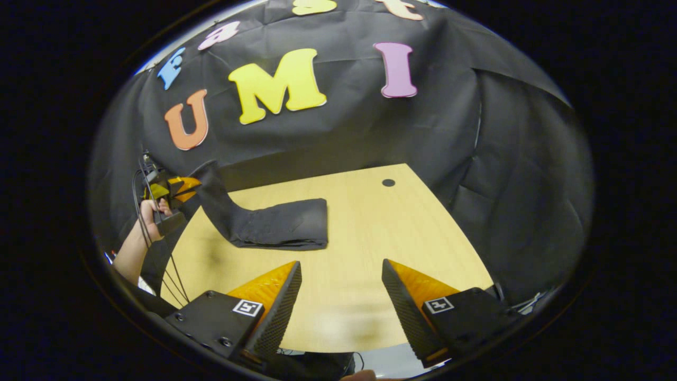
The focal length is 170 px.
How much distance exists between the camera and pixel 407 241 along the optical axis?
1.359 feet

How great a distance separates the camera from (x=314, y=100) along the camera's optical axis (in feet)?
1.786

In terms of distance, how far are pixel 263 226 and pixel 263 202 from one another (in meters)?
0.223

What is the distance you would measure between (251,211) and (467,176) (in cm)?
100.5

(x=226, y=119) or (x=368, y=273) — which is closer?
(x=368, y=273)

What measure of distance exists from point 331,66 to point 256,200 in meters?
0.710

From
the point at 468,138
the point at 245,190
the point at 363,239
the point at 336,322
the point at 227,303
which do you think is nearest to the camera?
the point at 227,303

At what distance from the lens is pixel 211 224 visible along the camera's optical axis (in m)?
0.603

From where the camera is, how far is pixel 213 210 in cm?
40.5

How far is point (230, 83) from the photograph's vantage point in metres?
0.454

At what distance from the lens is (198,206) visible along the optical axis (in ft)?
2.615

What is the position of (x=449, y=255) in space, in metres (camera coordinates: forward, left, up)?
(0.339, -0.280, -0.176)

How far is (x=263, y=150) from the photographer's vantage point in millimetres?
662

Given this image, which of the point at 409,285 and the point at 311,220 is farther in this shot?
the point at 311,220

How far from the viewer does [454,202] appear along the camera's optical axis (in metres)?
0.800

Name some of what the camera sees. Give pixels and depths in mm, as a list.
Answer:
- jeans (275,227): 484 mm

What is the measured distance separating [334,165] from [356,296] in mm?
593

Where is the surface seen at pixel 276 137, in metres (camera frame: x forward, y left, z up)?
(0.631, 0.260, 0.266)
